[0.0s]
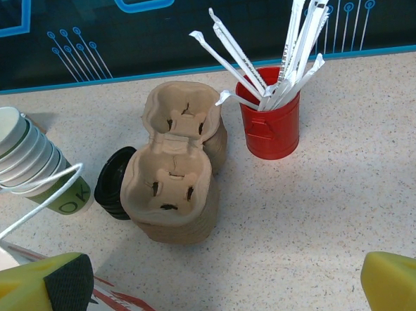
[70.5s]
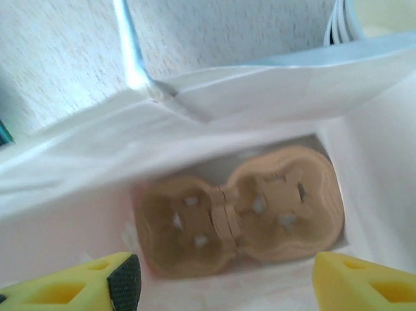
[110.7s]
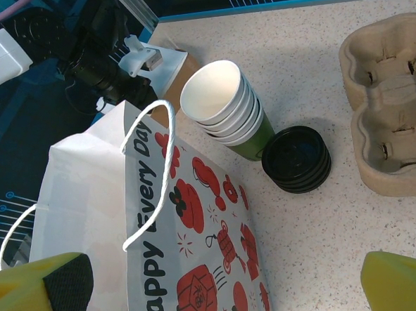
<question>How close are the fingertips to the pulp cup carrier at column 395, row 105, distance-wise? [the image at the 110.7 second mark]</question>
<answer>~11.7 inches</answer>
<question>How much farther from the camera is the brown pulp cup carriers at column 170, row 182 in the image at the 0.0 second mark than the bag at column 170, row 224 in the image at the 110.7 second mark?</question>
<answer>5.6 inches</answer>
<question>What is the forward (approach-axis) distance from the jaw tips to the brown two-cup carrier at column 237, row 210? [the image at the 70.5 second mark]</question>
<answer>~6.2 inches</answer>
